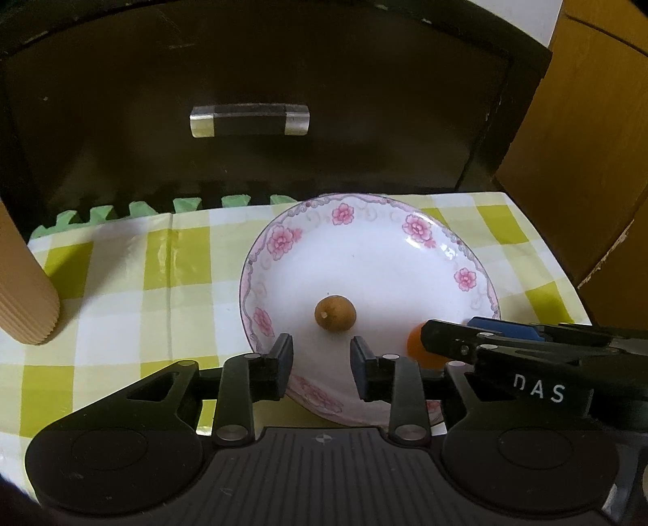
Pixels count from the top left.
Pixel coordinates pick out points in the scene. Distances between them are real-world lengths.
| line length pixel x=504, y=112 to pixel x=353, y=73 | 16.3 centimeters. |
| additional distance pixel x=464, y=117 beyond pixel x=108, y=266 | 3.7 centimeters. |
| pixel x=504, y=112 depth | 23.2 centimeters. |
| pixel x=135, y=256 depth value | 21.1 centimeters. |
